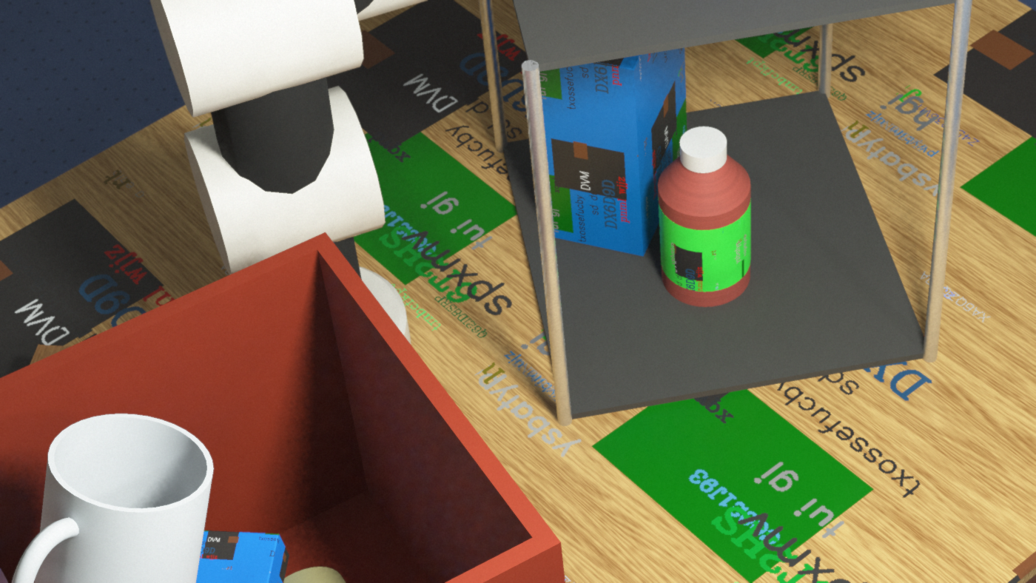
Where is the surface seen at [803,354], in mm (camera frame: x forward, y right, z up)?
(1371, 188, -41)

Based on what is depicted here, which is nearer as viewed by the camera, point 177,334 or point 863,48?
point 177,334

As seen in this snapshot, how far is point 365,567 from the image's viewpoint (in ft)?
4.21

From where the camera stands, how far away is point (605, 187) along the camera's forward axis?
1.41 metres

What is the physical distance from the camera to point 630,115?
135.2 centimetres

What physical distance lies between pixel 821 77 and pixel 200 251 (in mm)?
471

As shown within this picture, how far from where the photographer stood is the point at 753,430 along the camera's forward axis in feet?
4.38

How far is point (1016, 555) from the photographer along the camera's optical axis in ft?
4.11

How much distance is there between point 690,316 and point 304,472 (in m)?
0.29

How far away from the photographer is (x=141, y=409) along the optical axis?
3.854 ft

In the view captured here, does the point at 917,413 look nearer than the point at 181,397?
No

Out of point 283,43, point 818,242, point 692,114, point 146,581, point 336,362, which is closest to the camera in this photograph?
point 146,581

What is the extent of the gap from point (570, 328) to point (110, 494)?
1.341 ft

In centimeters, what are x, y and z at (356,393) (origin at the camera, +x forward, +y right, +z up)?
(123.6, -9.6, -6.1)

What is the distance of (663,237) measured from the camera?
1387mm

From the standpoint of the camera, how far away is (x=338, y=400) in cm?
125.7

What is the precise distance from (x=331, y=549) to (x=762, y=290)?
1.134 ft
